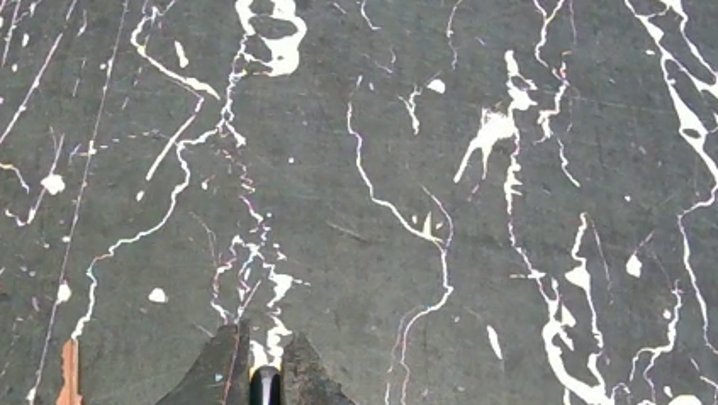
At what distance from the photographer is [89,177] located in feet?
0.724

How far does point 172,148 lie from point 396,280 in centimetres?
8.3

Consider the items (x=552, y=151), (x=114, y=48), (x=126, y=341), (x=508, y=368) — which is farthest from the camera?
(x=552, y=151)

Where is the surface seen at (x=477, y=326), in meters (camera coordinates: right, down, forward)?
(0.036, 0.038, 0.228)

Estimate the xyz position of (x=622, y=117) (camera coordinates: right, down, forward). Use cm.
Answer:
(9.5, -3.0, 28.3)

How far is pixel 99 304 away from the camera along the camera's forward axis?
0.664 ft

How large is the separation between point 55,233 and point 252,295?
6.1 centimetres

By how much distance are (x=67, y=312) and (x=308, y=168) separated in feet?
0.290

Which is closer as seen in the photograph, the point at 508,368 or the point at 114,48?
the point at 508,368

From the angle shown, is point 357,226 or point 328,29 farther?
point 328,29

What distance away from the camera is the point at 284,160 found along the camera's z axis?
0.241 metres

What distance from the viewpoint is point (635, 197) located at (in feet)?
0.875

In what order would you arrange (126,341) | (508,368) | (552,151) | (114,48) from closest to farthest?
(126,341) < (508,368) < (114,48) < (552,151)

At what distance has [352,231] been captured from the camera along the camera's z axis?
234 mm

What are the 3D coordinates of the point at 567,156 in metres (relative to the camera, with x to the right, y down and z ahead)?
(0.072, -0.015, 0.268)

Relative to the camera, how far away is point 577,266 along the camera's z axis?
24.7 centimetres

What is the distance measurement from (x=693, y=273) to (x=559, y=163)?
0.187ft

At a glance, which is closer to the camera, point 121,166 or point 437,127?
point 121,166

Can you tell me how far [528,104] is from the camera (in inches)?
10.86

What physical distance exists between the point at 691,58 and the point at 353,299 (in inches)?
6.98

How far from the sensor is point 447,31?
0.285m

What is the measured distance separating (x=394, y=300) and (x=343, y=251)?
0.072ft

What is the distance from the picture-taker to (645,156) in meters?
0.277
